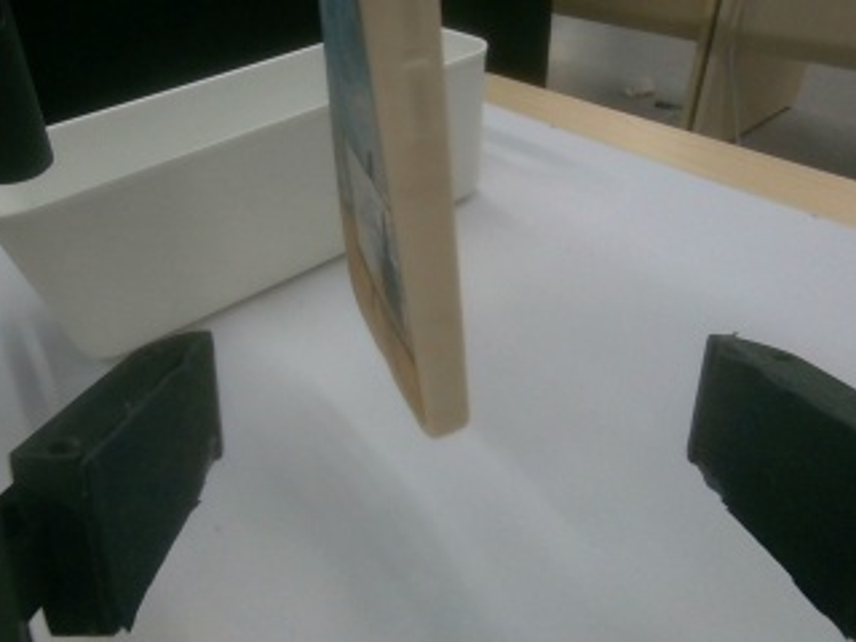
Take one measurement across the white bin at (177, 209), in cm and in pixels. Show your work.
Real size ≈ 12.9 cm
Edges: (136, 101), (207, 314)
Size in the image = √((207 - 136)² + (314 - 101)²) = 225 px
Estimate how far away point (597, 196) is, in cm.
37.4
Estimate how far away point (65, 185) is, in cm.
32.2
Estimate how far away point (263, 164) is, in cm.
28.6
